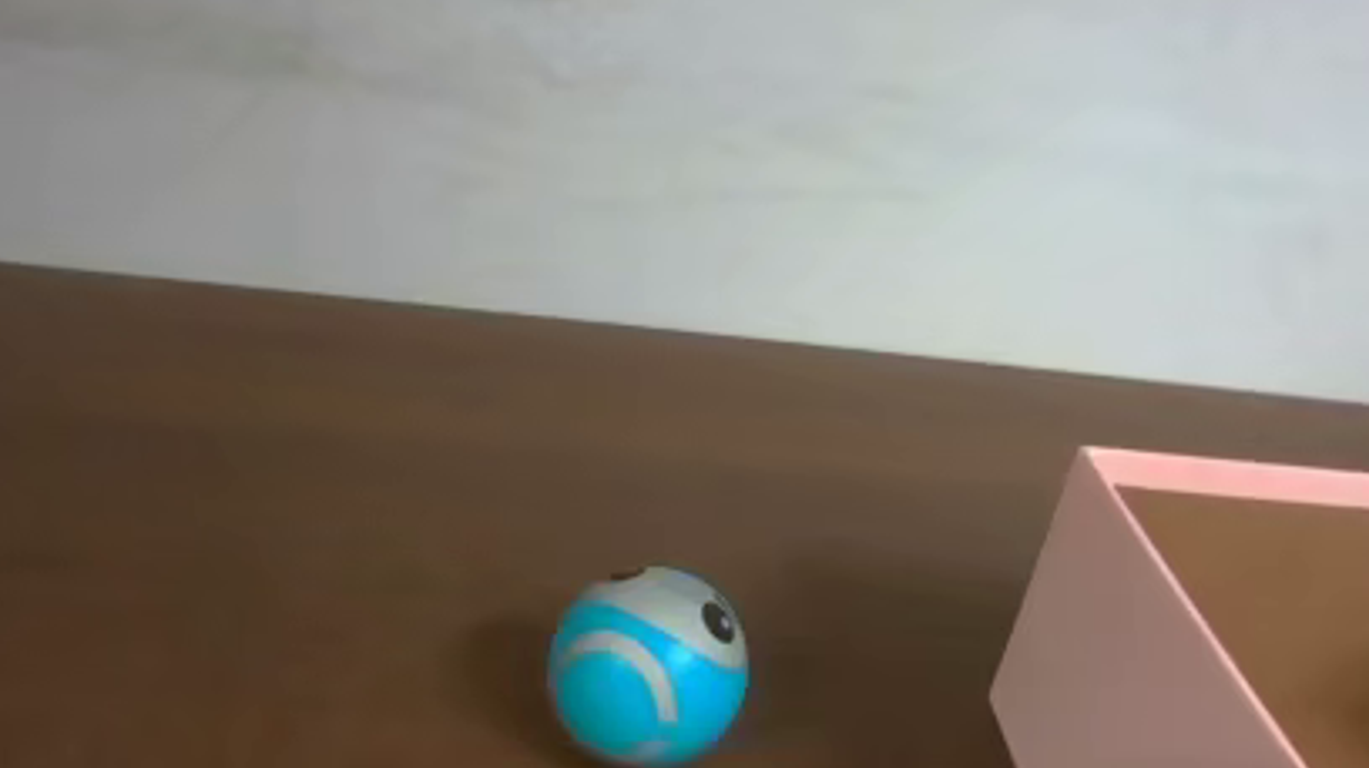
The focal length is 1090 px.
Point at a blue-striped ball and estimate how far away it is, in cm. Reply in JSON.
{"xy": [645, 665], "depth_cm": 29.7}
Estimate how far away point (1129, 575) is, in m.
0.295
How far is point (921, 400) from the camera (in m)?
0.587
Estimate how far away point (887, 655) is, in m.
0.393
